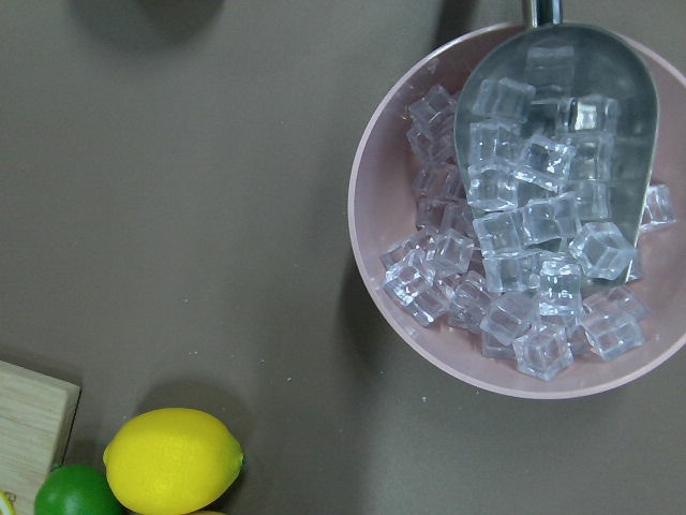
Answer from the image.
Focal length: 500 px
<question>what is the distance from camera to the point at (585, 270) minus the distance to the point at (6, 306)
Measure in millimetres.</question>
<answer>about -120 mm</answer>
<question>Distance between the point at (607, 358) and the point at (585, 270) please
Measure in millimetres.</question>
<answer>about 52 mm</answer>
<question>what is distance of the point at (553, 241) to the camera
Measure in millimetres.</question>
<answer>about 270 mm</answer>
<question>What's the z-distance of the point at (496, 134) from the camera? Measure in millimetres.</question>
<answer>about 274 mm</answer>
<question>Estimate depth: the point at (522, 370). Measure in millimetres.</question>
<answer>about 284 mm</answer>
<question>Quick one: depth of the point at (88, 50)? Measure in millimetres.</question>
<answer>about 395 mm</answer>
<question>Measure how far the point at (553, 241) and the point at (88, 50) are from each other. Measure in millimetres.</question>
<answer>about 376 mm</answer>
